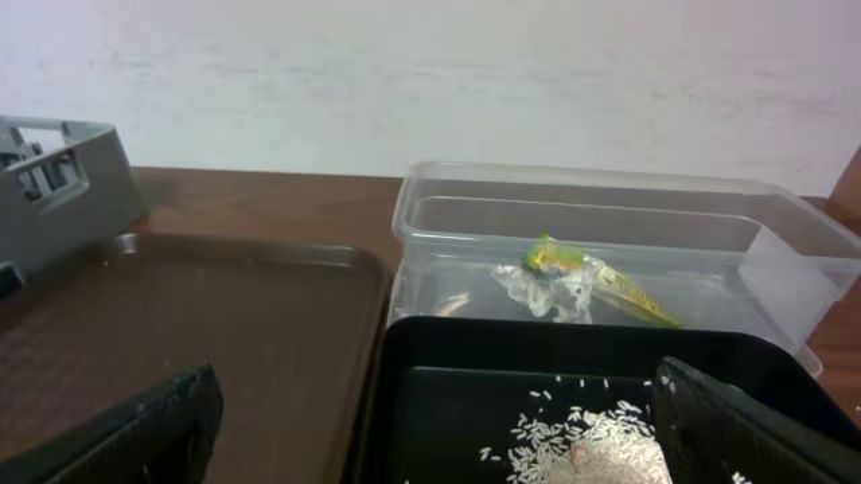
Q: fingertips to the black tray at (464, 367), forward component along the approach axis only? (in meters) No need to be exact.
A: 0.18
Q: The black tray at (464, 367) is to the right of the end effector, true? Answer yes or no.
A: yes
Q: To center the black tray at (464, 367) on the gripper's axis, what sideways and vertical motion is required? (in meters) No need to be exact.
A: 0.03 to the right / 0.14 down
